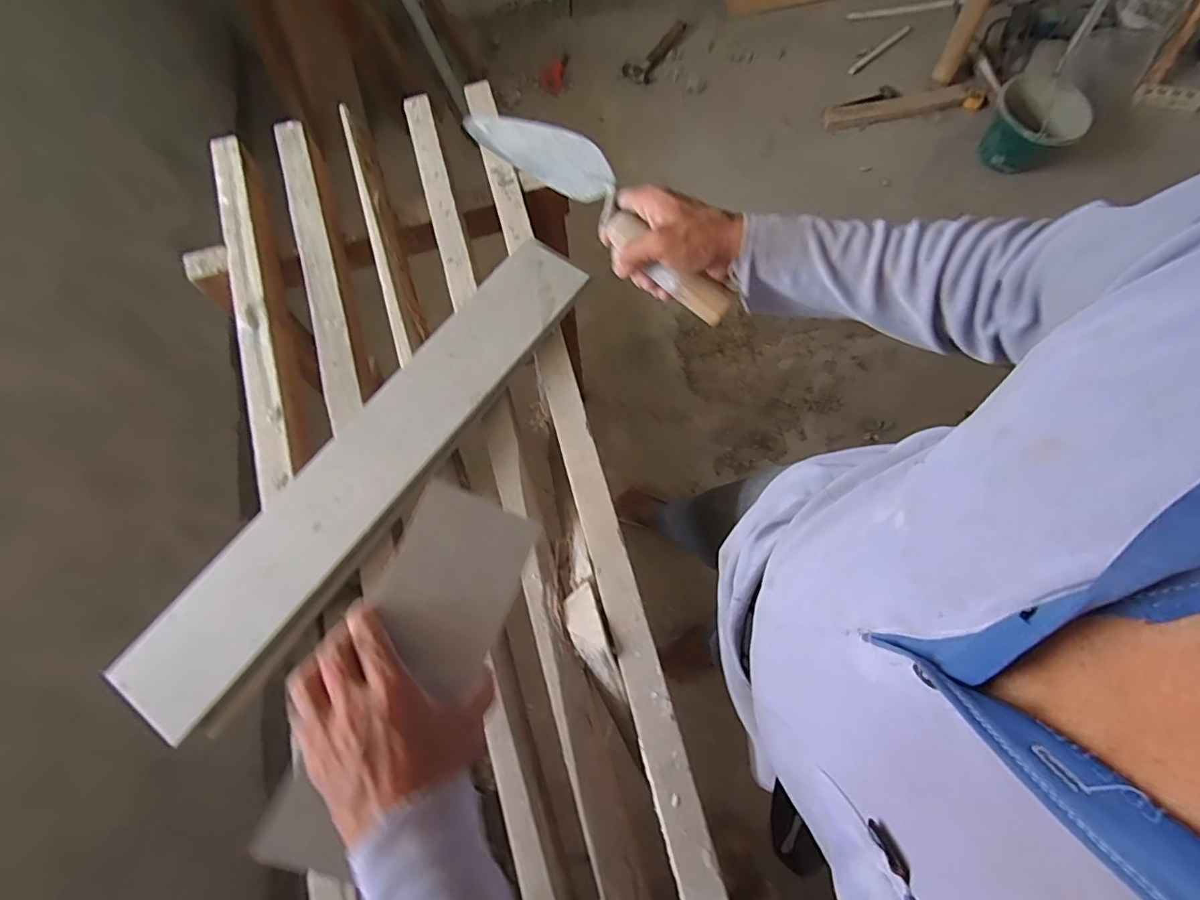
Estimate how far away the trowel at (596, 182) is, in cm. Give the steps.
Edge pixels: (479, 114), (730, 311)
Actual size ~ 27.9 cm
Size in the image = sqrt((730 - 479)**2 + (311 - 114)**2) = 319 px
Focal length ~ 500 px
Depth = focal length * actual size / size in the image = 500 * 27.9 / 319 = 43.7 cm
